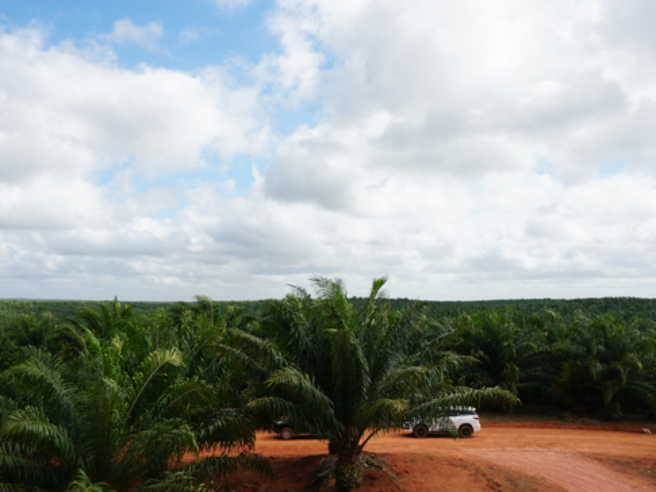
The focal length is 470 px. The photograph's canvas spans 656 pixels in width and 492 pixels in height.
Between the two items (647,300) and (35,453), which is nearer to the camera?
(35,453)

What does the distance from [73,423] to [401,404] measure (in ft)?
18.3

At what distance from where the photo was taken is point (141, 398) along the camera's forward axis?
822 cm

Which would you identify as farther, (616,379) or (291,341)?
(616,379)

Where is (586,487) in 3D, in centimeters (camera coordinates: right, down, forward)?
(597, 562, 1122)

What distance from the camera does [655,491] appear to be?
11.3 metres

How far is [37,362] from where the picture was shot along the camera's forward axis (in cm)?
781

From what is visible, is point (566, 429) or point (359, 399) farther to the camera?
point (566, 429)

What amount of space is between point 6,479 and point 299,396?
195 inches

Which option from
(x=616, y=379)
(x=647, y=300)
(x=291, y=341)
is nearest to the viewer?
(x=291, y=341)

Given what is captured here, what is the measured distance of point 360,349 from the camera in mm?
9419

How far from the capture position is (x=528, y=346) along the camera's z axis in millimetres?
22161

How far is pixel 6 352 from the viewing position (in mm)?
16560

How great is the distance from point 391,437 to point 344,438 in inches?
356

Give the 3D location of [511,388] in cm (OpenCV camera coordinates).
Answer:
(781, 612, 2048)

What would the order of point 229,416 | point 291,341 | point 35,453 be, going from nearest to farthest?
point 35,453 → point 229,416 → point 291,341

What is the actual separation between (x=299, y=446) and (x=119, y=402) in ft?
30.2

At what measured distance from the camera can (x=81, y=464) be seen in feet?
23.6

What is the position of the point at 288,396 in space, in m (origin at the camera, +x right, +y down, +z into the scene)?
(-0.82, 3.11, 9.62)

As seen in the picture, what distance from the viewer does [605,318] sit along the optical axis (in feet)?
79.2

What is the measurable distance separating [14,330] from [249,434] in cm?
2140

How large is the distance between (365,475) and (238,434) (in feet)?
10.2

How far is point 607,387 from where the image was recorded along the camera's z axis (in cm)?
1945
